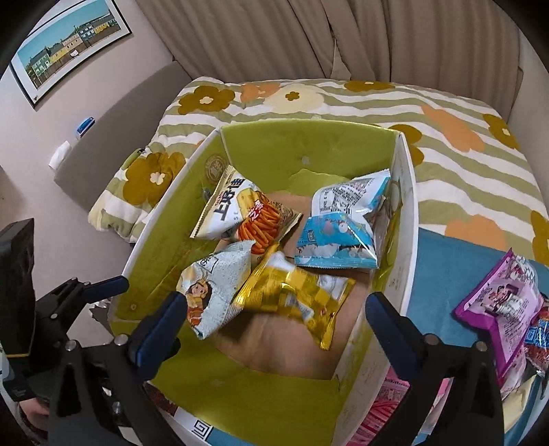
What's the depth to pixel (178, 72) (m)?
about 0.960 metres
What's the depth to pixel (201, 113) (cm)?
about 84.3 centimetres
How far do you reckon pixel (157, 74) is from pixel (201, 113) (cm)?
about 54.2 centimetres
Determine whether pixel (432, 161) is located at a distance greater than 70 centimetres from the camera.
no
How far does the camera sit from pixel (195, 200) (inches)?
about 11.0 inches
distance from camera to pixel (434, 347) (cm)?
about 5.5 centimetres
